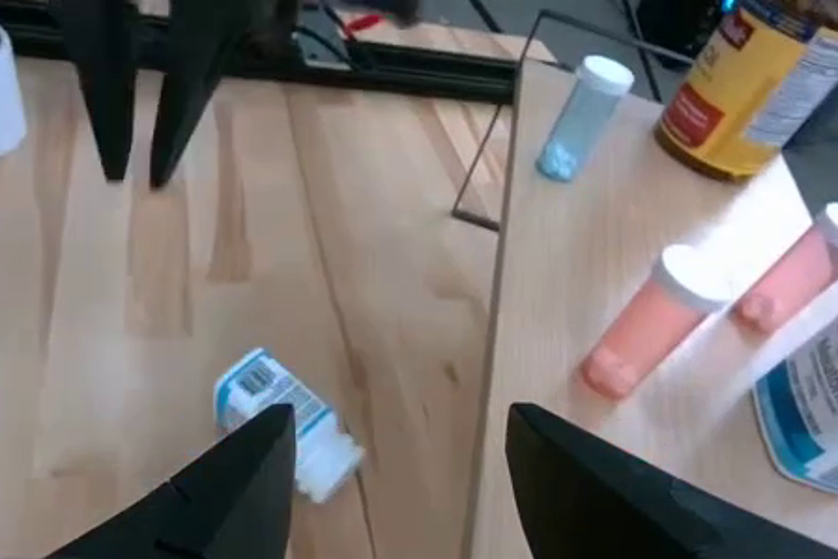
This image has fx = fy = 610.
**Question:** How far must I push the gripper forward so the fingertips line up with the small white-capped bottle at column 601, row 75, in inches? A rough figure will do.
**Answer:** 9 inches

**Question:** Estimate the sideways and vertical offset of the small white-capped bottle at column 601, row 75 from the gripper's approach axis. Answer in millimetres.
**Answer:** Right 110 millimetres, up 69 millimetres

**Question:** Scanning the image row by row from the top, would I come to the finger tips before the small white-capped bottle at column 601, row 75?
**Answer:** No

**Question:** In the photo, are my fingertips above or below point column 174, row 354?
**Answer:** Below

